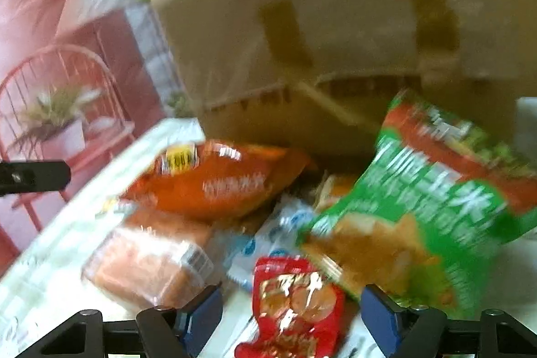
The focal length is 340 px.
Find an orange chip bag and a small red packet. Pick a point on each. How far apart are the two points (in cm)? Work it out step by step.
Orange chip bag: pixel (211, 179), depth ≈ 24.0 cm
Small red packet: pixel (297, 307), depth ≈ 19.1 cm
Gap across the image ≈ 9.8 cm
Depth gap = 24.0 − 19.1 = 4.9 cm
Straight-line distance = √(gap across the image² + depth gap²) = √(9.8² + 4.9²) = 11.0 cm
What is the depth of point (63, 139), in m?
0.833
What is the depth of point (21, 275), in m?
0.371
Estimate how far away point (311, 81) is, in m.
0.260
